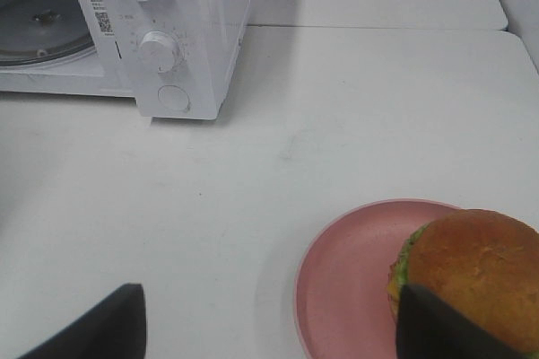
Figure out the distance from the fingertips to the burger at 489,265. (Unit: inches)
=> 8 inches
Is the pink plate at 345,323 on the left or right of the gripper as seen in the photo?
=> right
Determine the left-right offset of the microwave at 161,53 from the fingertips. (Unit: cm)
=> left by 10 centimetres
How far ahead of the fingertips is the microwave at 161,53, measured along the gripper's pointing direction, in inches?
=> 14 inches
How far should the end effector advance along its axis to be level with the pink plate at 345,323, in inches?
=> 8 inches
